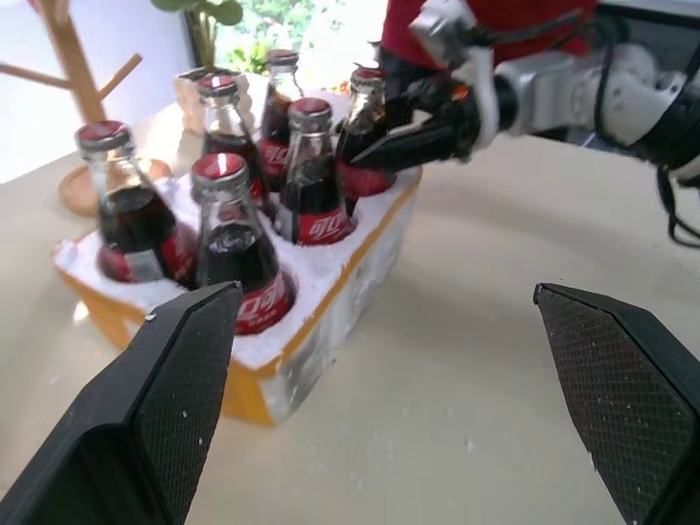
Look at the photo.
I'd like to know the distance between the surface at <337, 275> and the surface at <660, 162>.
About 26.8 cm.
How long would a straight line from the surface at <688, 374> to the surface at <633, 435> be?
About 1.3 cm.
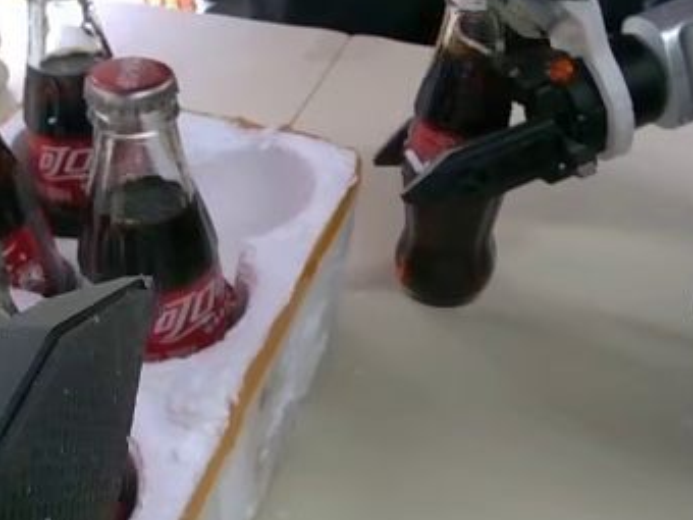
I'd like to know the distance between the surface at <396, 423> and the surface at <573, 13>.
About 20.3 cm.
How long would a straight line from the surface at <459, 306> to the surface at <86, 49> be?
About 22.6 cm.
